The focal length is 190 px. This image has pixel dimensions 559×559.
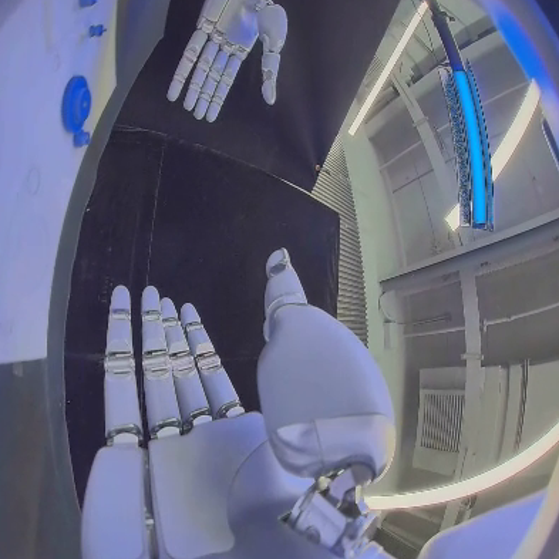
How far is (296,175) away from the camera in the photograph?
1.199m

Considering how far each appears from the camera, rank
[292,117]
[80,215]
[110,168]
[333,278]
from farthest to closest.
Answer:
[333,278] > [292,117] > [110,168] > [80,215]

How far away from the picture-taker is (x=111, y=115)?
0.233 m

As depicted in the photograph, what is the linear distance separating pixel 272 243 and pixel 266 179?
312mm

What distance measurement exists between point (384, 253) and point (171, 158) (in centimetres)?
222.1

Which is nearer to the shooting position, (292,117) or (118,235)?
(118,235)

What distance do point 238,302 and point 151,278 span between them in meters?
0.410

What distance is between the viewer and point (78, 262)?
48.3 cm

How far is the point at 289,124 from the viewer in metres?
0.896

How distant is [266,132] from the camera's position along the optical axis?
90.3 centimetres

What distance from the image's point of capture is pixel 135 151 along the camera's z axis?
0.630 meters

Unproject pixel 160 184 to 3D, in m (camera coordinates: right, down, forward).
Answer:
(-0.513, -0.355, 0.706)

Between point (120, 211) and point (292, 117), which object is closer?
point (120, 211)

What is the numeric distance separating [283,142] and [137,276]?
91.6 centimetres

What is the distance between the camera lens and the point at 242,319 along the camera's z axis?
909 millimetres

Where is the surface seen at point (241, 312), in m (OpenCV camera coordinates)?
(-0.186, 0.127, 0.907)

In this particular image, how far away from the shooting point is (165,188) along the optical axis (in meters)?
0.721

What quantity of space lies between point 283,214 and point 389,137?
251.7cm

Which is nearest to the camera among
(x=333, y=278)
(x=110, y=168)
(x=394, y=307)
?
(x=110, y=168)

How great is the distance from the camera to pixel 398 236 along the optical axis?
246.6cm

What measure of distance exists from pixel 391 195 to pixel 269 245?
2.463m

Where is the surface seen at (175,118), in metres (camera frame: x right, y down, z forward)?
(-0.442, -0.606, 0.681)

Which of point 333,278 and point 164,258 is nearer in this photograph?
point 164,258
